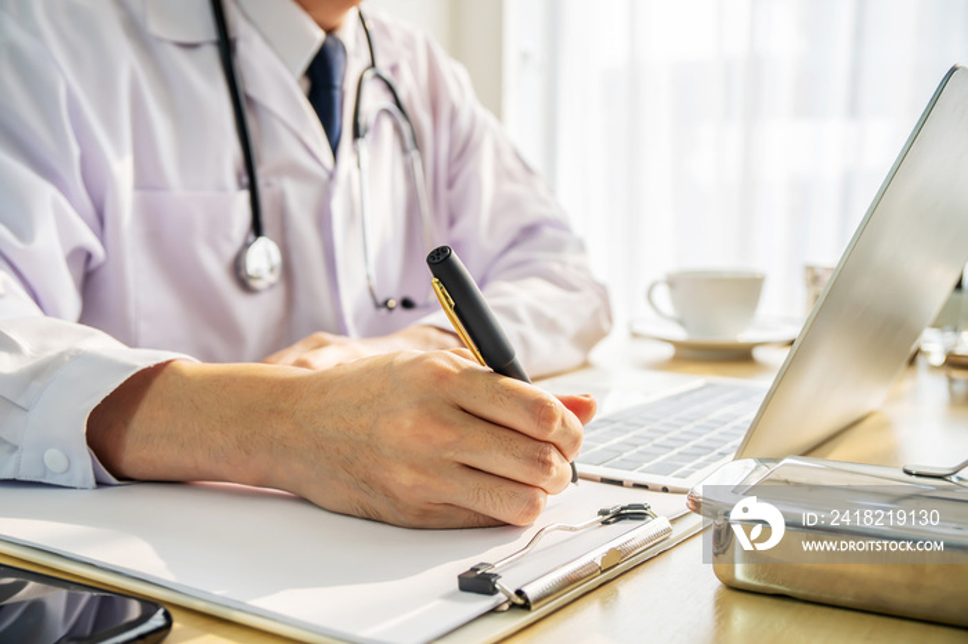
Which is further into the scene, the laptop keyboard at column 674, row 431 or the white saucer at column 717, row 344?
The white saucer.
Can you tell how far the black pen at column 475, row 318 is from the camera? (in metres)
Approximately 0.683 m.
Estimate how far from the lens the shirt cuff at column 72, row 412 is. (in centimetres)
Approximately 76.0 cm.
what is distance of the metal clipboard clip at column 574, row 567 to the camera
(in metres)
Approximately 0.615 m.
